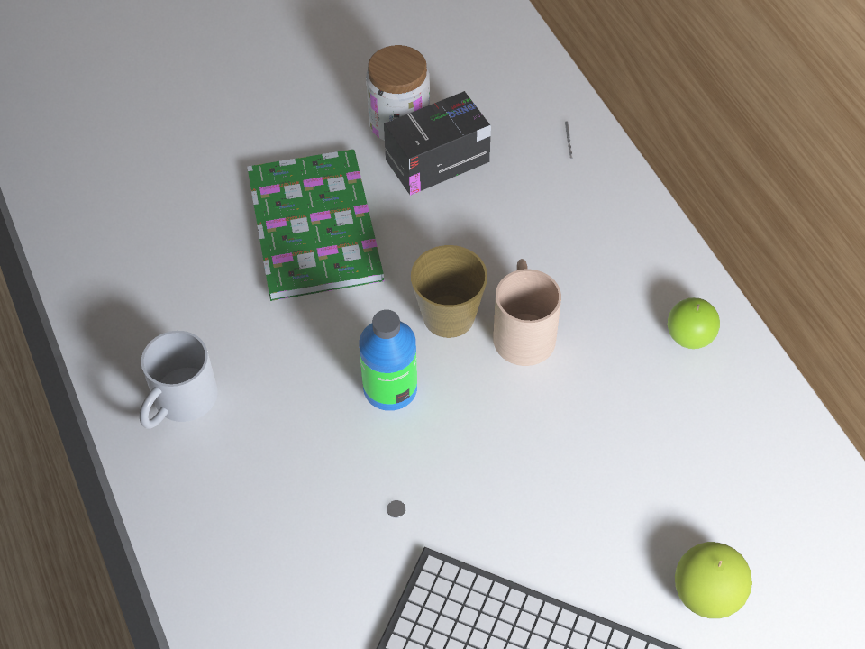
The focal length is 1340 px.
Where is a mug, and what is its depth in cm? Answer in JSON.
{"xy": [527, 305], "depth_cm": 160.8}
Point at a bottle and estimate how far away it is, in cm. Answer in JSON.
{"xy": [388, 361], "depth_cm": 147.2}
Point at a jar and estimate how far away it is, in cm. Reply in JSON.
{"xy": [396, 85], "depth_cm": 169.3}
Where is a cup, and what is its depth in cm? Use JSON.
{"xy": [449, 287], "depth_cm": 162.9}
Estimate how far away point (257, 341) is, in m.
1.609
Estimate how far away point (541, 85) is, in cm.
184.0
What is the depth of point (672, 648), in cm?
137.8
